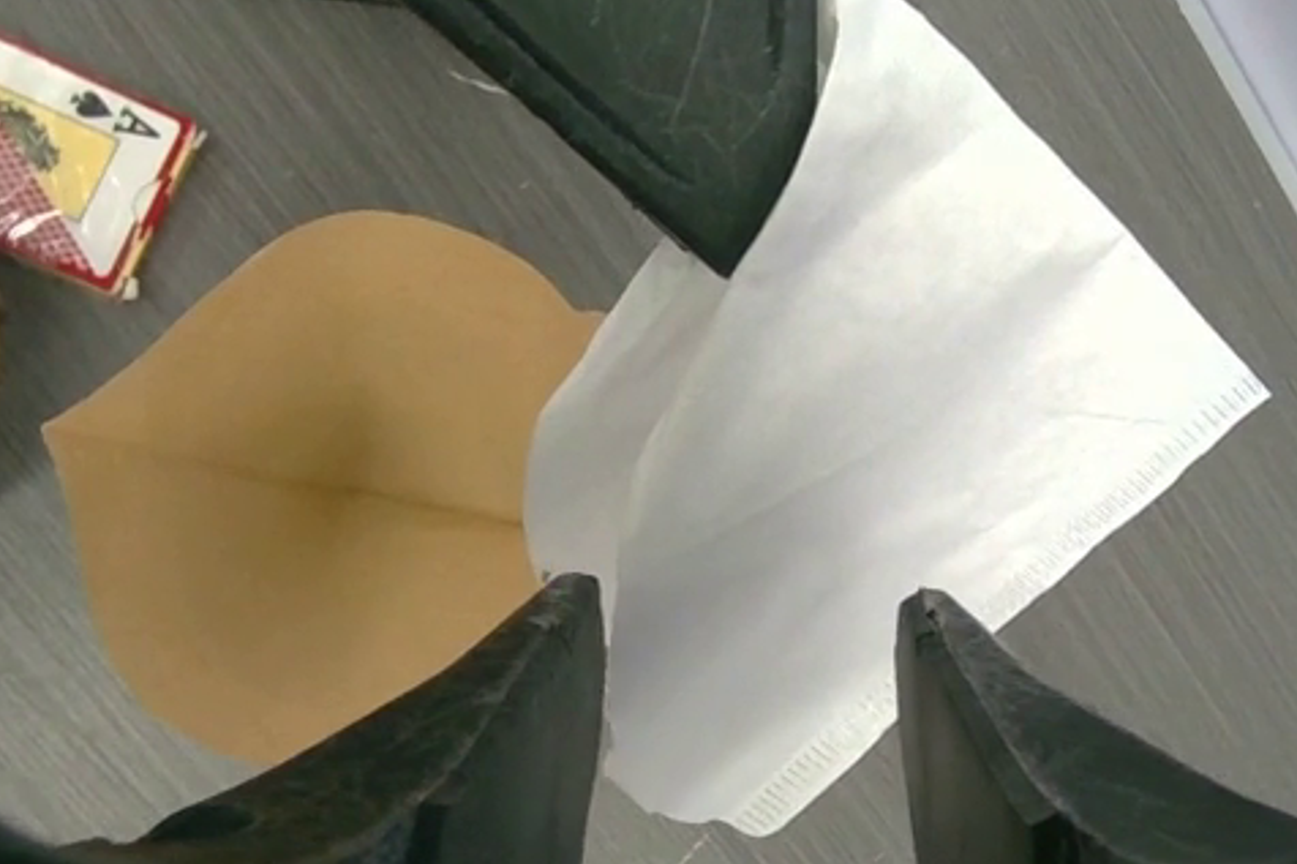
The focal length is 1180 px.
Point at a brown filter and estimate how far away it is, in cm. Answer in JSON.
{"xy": [311, 491], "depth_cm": 28.5}
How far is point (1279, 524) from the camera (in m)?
0.591
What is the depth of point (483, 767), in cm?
8.7
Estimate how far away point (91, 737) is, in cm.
39.5
